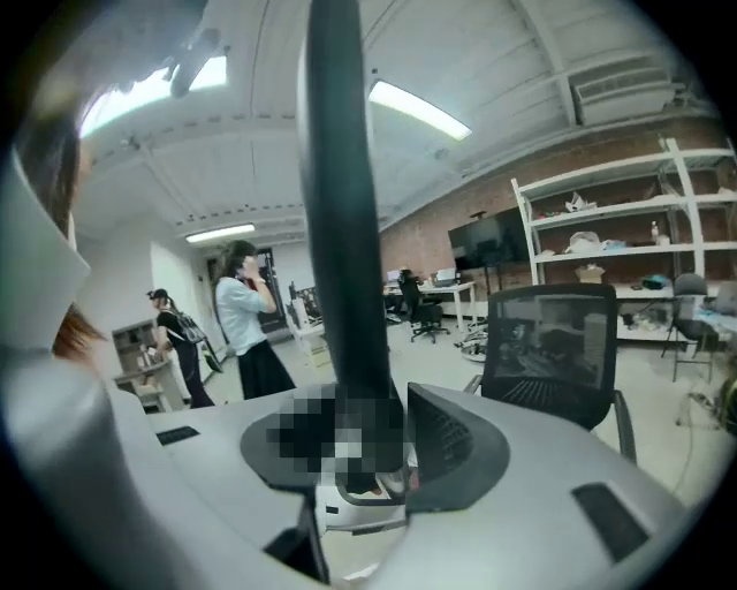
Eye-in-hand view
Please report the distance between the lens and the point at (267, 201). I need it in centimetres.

Around 277.0cm.

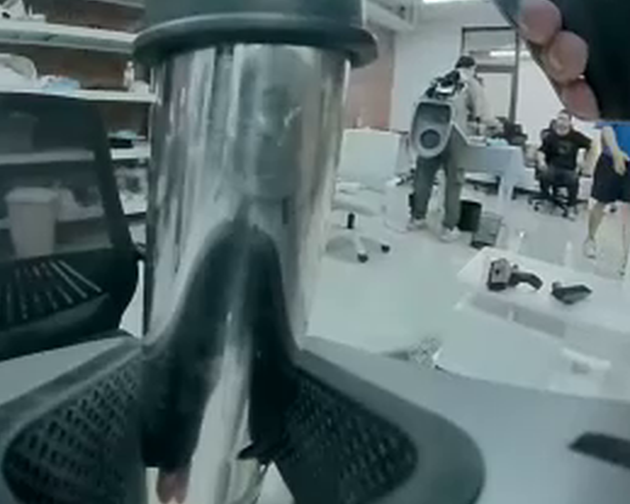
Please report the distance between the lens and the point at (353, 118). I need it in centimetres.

Around 602.1cm.

